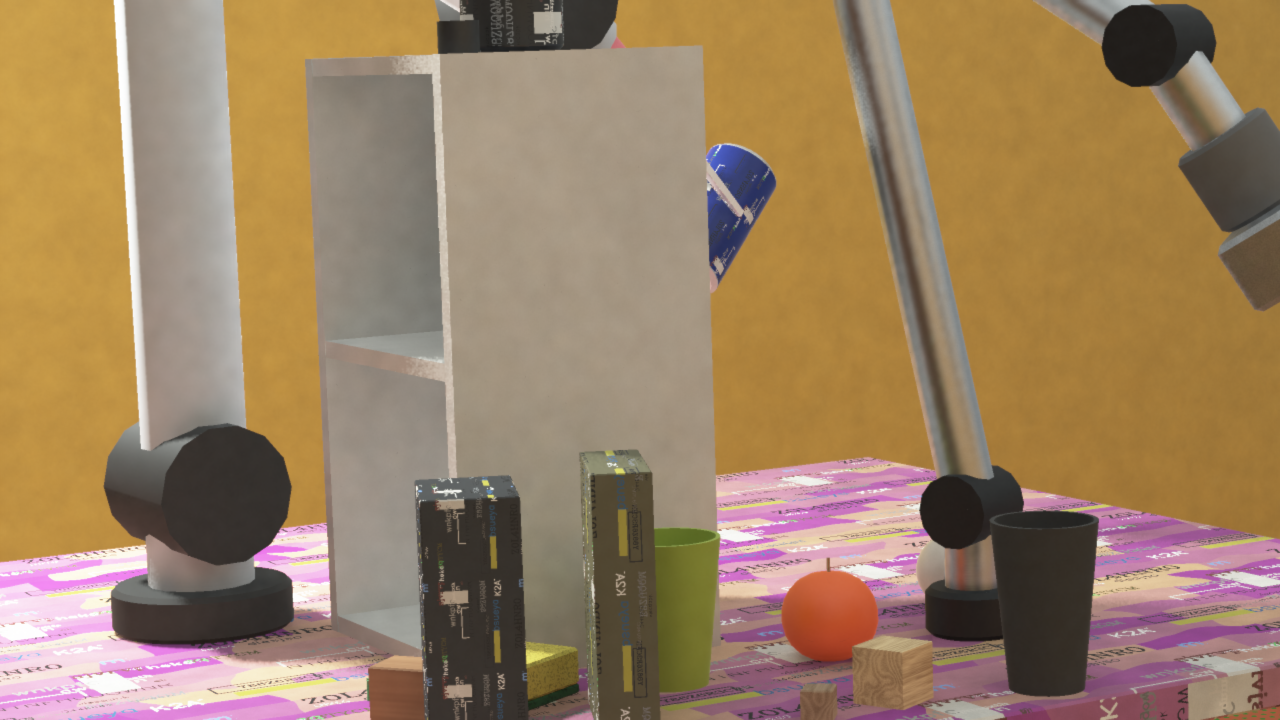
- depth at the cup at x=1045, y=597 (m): 1.77
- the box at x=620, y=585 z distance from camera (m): 1.70
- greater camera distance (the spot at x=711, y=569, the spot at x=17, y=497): spot at x=17, y=497
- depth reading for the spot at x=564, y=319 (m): 1.89
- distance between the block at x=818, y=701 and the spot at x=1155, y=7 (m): 0.50
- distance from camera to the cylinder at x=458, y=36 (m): 1.88
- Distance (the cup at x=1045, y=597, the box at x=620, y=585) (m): 0.29
